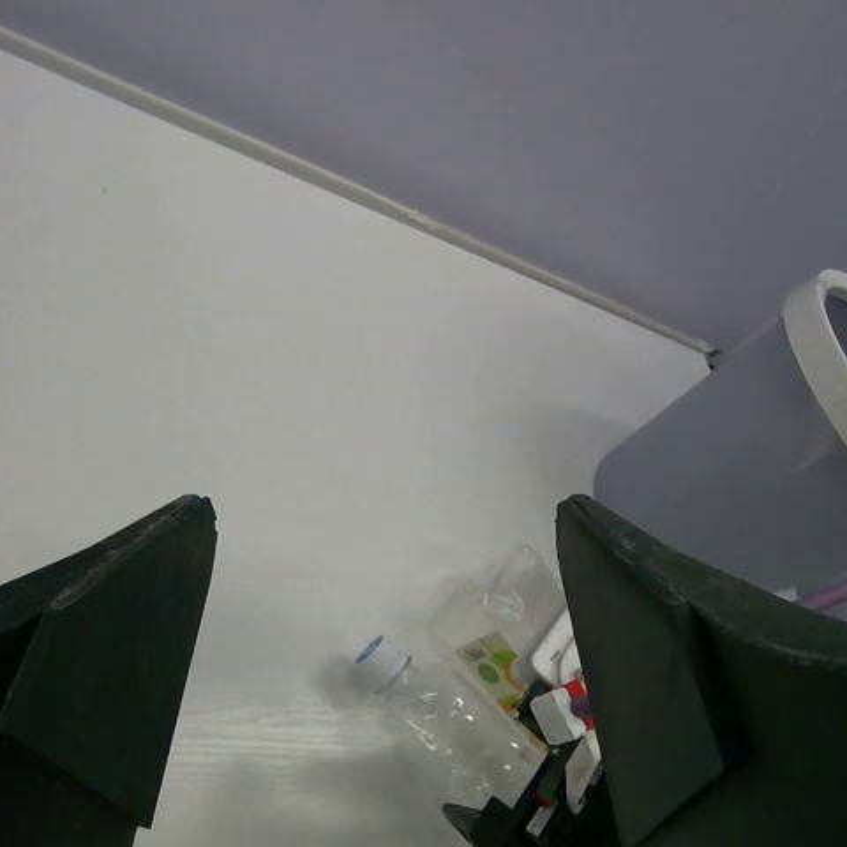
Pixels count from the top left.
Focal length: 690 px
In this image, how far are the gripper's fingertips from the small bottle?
383 millimetres.
